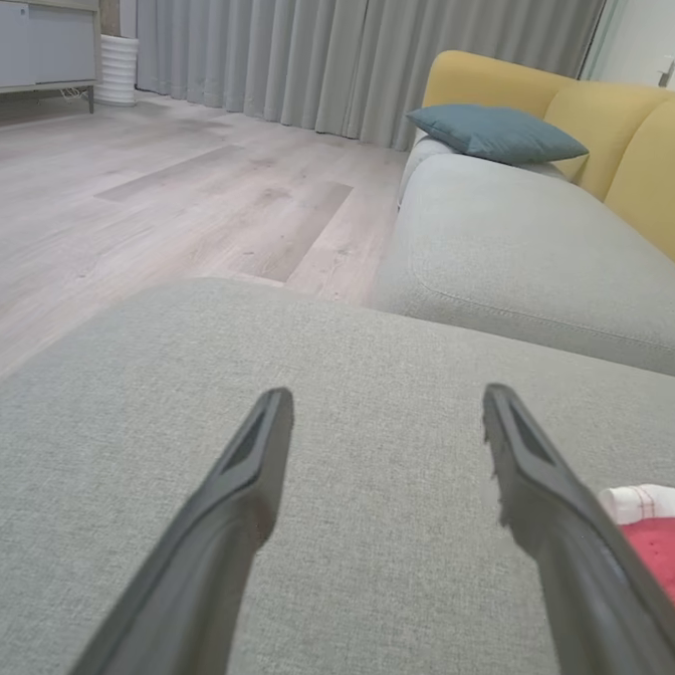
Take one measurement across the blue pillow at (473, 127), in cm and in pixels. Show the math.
True size ≈ 66.3 cm
Endpoints: (406, 112), (587, 154)
Size in the image = √((587 - 406)² + (154 - 112)²) = 186 px
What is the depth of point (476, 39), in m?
3.195
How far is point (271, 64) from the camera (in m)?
3.345
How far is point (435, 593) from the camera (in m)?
0.218
